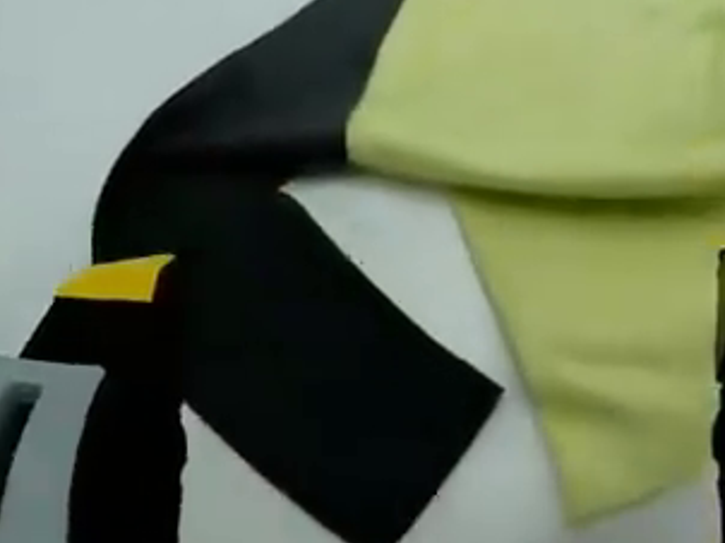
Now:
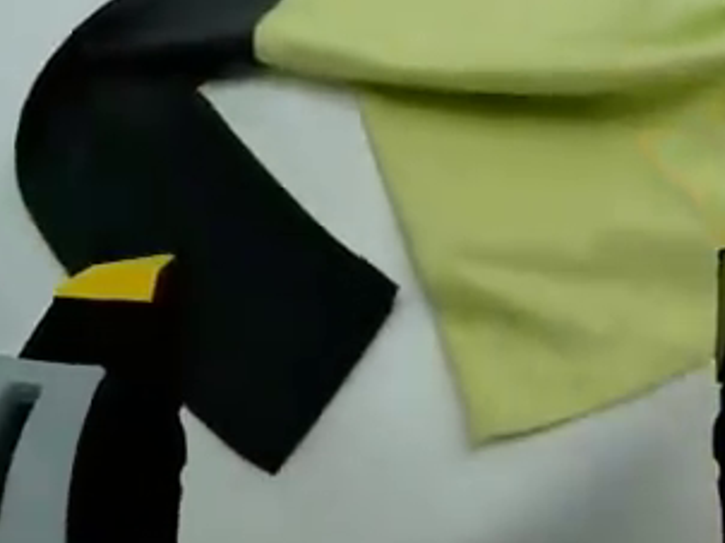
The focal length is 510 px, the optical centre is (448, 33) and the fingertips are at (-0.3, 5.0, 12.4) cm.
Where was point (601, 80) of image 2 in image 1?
[680, 183]
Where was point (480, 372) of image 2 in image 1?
[578, 459]
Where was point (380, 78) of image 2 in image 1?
[468, 180]
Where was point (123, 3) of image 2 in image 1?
[201, 89]
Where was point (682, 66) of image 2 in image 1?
out of view
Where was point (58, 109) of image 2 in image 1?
[138, 201]
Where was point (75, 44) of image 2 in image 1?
[151, 132]
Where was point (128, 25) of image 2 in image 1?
[208, 115]
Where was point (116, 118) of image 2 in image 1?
[202, 219]
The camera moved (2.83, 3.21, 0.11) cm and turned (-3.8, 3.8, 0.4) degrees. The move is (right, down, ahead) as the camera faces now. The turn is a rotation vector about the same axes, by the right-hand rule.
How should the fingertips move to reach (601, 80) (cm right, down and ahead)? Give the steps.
Match in image 1: (680, 183)
Lens distortion: too large to triangulate
Estimated depth ≈ 21.7 cm
Right of the camera ≈ 6.7 cm
Down from the camera ≈ 2.1 cm
Offset = (right, down, depth) - fingertips = (6.7, 2.1, 21.7) - (-0.3, 5.0, 12.4) = (7.0, -2.9, 9.3) cm
Between the fingers? no
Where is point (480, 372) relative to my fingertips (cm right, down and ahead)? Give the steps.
Match in image 1: (578, 459)
Lens distortion: too large to triangulate
Estimated depth ≈ 14.6 cm
Right of the camera ≈ 1.1 cm
Down from the camera ≈ 11.6 cm
Offset = (right, down, depth) - fingertips = (1.1, 11.6, 14.6) - (-0.3, 5.0, 12.4) = (1.4, 6.6, 2.2) cm
Between the fingers? no
